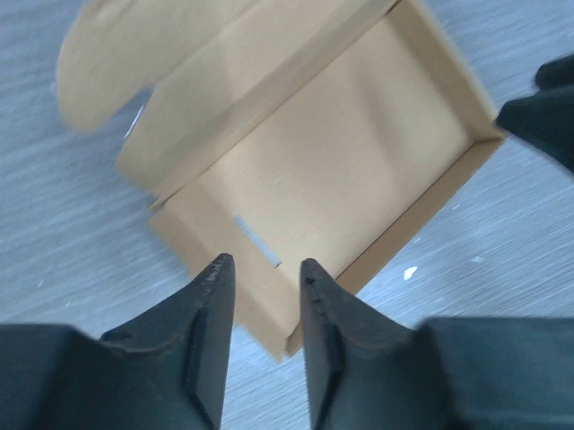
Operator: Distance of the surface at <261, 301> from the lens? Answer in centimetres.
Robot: 29.1 centimetres.
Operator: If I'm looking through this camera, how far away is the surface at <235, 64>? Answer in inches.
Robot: 5.3 inches.
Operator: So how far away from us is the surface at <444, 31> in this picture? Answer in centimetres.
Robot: 31.6 centimetres.
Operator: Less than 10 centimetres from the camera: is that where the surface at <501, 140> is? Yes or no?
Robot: No.
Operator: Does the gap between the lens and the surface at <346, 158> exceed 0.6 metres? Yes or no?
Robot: No.
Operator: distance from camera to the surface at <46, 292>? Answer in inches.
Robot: 10.0 inches.
